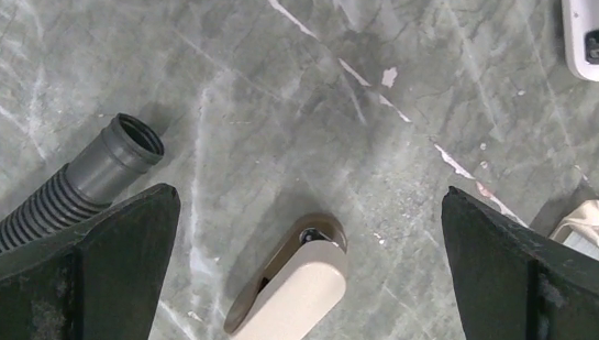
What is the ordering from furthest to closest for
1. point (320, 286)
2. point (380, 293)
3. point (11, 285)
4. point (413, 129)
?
point (380, 293) → point (413, 129) → point (320, 286) → point (11, 285)

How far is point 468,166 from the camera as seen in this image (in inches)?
8.45

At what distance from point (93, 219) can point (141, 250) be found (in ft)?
0.05

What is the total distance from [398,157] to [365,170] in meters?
0.02

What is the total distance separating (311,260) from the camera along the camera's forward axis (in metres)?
0.18

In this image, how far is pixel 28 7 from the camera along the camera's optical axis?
0.20 metres

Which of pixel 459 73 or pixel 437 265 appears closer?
pixel 459 73

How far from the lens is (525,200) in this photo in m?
0.22

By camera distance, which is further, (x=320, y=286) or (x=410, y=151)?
(x=410, y=151)

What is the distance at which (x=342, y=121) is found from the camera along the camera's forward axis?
209 millimetres

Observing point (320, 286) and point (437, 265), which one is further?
point (437, 265)

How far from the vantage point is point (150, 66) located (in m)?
0.20

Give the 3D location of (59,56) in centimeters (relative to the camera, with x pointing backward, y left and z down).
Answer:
(-20.0, 10.0, -4.7)

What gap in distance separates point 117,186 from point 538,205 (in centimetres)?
18.8

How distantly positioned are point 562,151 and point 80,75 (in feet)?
0.71

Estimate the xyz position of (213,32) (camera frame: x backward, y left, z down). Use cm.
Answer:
(-19.8, 3.6, -5.8)

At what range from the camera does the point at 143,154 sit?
187 millimetres

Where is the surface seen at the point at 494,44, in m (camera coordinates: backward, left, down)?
(-0.199, -0.085, -0.055)

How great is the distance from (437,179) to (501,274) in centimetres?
12.2

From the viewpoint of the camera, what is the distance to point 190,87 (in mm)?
204

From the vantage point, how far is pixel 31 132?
0.687ft

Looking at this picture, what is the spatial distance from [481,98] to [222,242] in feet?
0.44

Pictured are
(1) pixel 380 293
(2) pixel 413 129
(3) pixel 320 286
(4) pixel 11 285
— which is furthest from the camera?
(1) pixel 380 293
